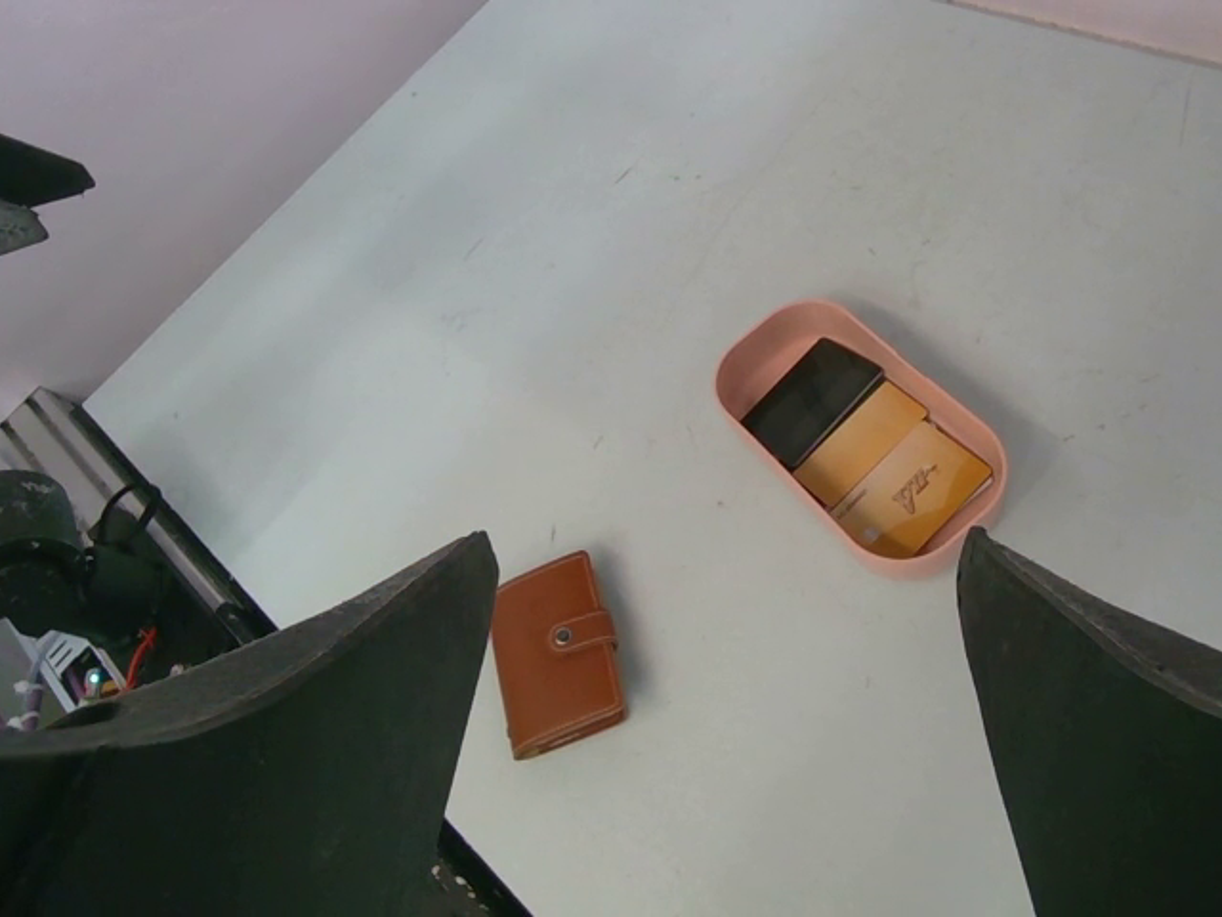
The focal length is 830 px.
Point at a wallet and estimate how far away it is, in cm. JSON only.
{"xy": [554, 639], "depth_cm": 48.2}
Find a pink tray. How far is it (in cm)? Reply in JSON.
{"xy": [774, 344], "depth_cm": 54.3}
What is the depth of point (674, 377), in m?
0.578
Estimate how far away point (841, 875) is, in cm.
41.4
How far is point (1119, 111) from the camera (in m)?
0.581
